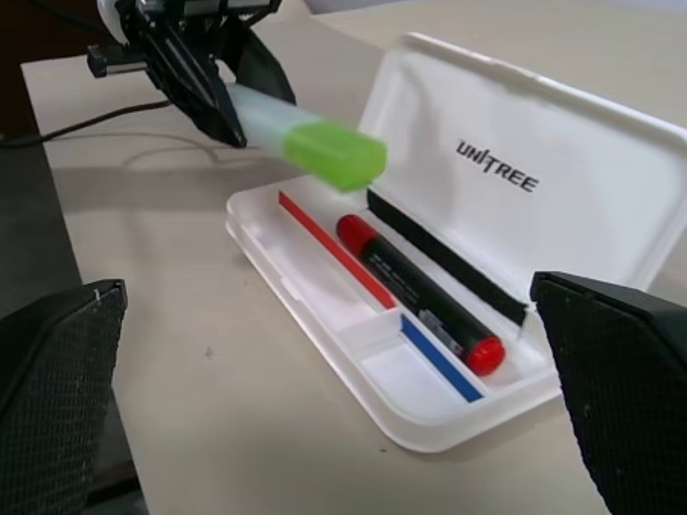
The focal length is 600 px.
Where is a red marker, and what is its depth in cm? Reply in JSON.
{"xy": [421, 293], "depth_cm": 27.8}
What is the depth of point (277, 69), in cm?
31.9
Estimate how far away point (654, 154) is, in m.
0.231
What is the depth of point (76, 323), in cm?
8.0
